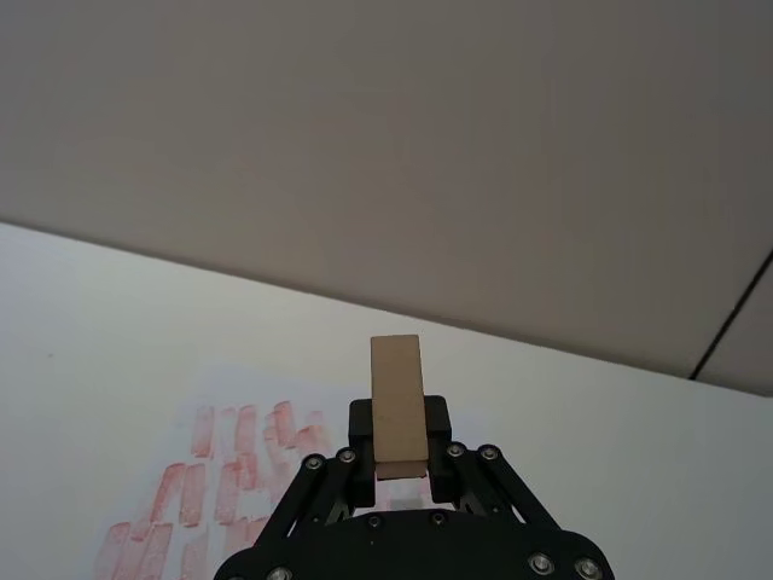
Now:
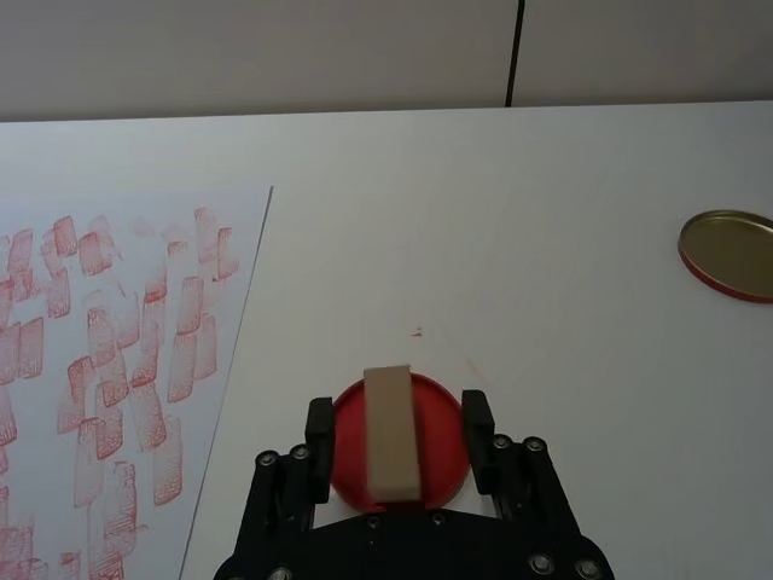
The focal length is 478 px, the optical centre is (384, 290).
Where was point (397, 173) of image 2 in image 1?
[596, 436]
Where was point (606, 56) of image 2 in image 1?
out of view
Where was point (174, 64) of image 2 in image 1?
[397, 271]
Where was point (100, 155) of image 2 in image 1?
[316, 338]
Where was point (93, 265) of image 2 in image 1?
hidden
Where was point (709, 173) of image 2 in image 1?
out of view
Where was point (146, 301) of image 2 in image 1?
hidden
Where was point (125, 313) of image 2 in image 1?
hidden
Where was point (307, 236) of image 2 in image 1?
hidden
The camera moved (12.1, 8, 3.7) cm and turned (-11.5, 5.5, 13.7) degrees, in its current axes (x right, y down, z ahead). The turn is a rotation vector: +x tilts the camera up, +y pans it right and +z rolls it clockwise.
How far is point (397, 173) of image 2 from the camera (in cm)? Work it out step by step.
In image 1: (596, 436)
Lens distortion: small
With the camera's turn undone = (596, 436) rotated by (11.5, -5.5, -13.7) degrees = (554, 288)
Shift in x = 554 - 397 = 157 px
Pixels from centre = 554 - 384 = 170 px
Depth = (focal length * move right - pixels from centre * move ahead) / shift = (478 * 12.1 - 170 * 3.7) / 157 = (5783.8 - 629) / 157 = 5154.8 / 157 = 32.8 cm
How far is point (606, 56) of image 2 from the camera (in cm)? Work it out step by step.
In image 1: out of view, so can't triangulate
Depth ≈ 34.7 cm
